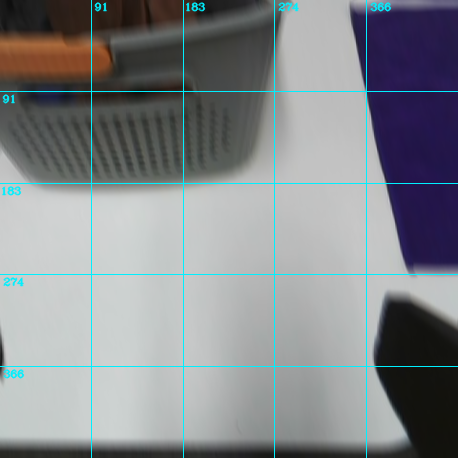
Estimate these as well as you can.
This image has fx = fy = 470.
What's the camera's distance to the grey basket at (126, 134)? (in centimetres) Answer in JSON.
{"value_cm": 38.3}
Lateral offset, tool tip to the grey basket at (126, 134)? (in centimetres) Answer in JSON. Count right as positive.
{"right_cm": -4.8}
